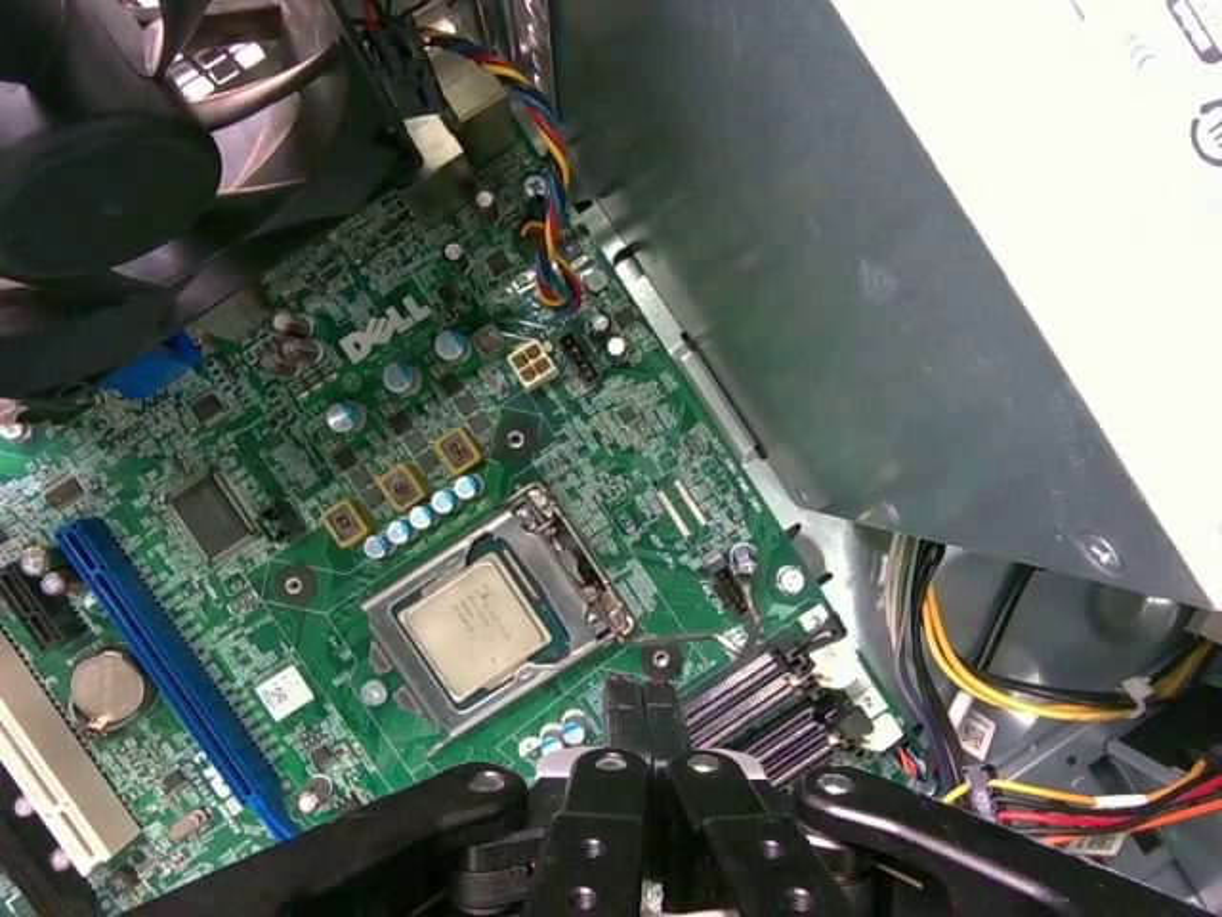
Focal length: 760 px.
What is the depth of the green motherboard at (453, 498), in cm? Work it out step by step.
Actual size ≈ 15.8 cm
Edge pixels: (204, 662), (668, 357)
Apparent size = √((668 − 204)² + (662 − 357)²) = 555 px
Depth = focal length × actual size ÷ apparent size = 760 × 15.8 ÷ 555 = 21.6 cm
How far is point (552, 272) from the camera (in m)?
0.210
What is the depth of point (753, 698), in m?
0.214
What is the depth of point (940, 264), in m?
0.084
